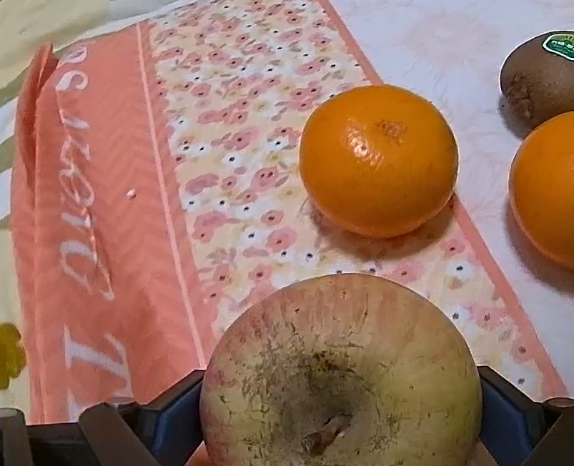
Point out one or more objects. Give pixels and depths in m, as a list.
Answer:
- yellow-pink apple (341, 402): 0.113 m

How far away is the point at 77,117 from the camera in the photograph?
27.1cm

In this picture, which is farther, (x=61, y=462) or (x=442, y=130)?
(x=442, y=130)

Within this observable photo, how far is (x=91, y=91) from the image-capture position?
284 mm

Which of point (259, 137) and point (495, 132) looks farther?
point (259, 137)

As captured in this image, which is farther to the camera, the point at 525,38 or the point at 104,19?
the point at 104,19

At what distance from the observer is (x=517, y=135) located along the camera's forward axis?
8.80 inches

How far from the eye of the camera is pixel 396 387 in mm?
111

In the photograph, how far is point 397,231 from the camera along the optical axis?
0.190 metres

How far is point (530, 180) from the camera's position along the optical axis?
0.548 ft

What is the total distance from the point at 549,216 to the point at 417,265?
5.5cm

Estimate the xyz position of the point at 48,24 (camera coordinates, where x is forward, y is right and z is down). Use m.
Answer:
(0.686, -0.353, -0.304)

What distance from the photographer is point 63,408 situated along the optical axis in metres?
0.135

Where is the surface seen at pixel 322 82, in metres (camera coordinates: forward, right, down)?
(0.262, 0.017, -0.076)

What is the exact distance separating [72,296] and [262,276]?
0.241 ft

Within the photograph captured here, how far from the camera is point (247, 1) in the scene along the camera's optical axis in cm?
31.8

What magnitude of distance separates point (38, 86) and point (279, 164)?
16.0 centimetres

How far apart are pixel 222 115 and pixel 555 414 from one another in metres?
0.210
